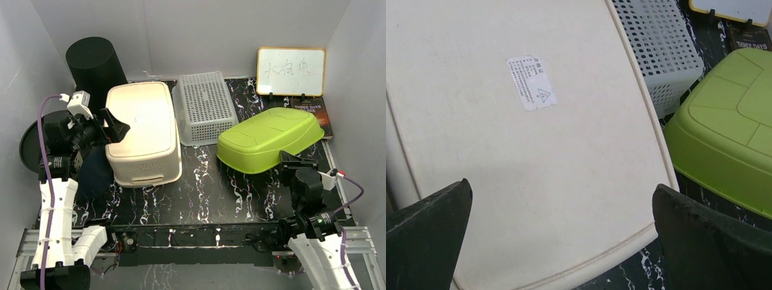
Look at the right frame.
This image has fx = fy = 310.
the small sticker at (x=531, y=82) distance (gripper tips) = 13cm
